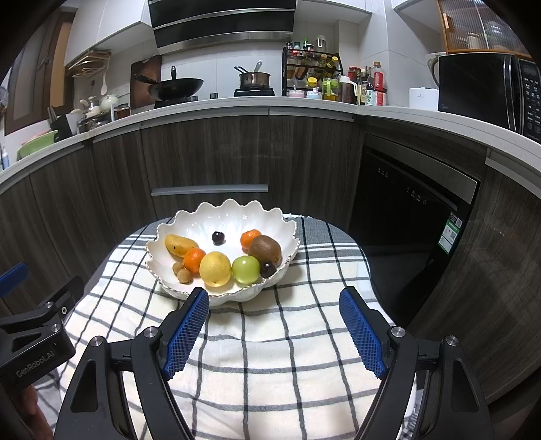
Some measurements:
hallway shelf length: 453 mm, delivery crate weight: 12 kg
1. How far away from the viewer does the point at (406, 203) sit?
Looking through the camera, the point at (406, 203) is about 50.9 cm away.
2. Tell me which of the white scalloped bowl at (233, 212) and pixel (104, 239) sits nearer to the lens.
Between the white scalloped bowl at (233, 212) and pixel (104, 239), the one closer to the camera is the white scalloped bowl at (233, 212).
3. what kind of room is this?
it's a kitchen with dark wood-look cabinets and a curved counter.
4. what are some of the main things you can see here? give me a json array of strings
["bowl of fruit", "table with a checked cloth", "curved countertop", "microwave", "wok", "pot", "rack of bottles", "range hood", "dark cabinets", "black gripper fingers"]
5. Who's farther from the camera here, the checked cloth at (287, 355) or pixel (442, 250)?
Of the checked cloth at (287, 355) and pixel (442, 250), the one farther from the camera is pixel (442, 250).
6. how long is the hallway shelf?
the hallway shelf is 453 mm long.
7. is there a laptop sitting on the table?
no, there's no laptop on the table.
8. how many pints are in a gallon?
8 pints
